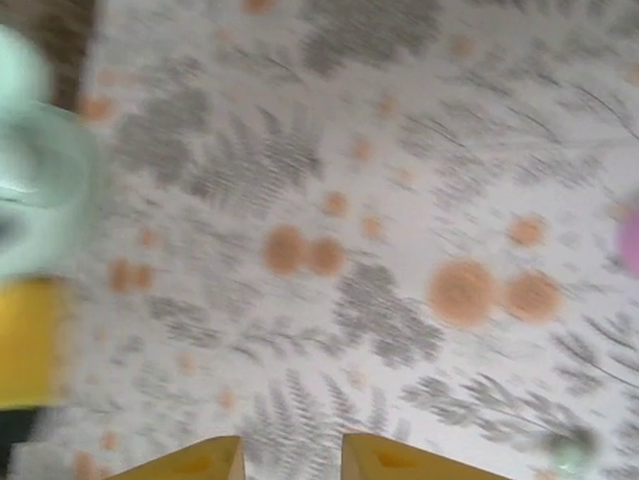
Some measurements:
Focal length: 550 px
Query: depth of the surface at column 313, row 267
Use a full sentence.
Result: Looking through the camera, the surface at column 313, row 267 is about 41.5 centimeters away.
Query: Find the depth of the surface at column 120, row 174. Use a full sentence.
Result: The image puts the surface at column 120, row 174 at a depth of 58.2 centimeters.
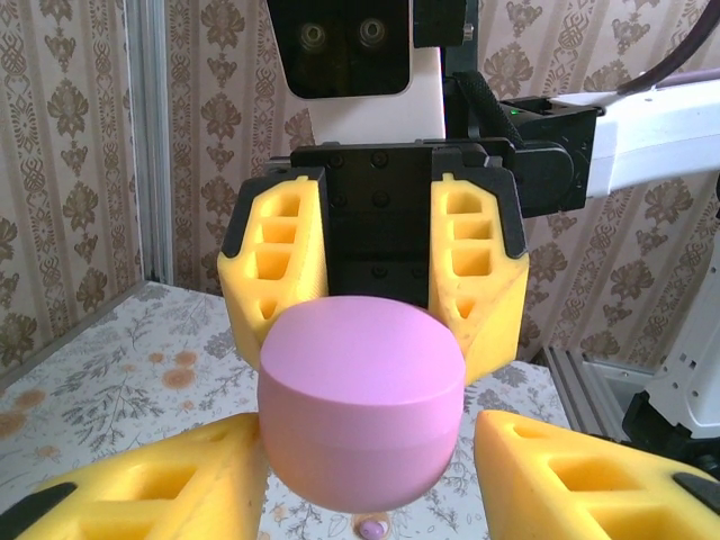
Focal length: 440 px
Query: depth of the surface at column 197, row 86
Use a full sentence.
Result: Looking through the camera, the surface at column 197, row 86 is about 69.0 centimeters away.
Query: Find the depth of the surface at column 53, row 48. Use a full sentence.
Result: The image puts the surface at column 53, row 48 at a depth of 52.9 centimeters.
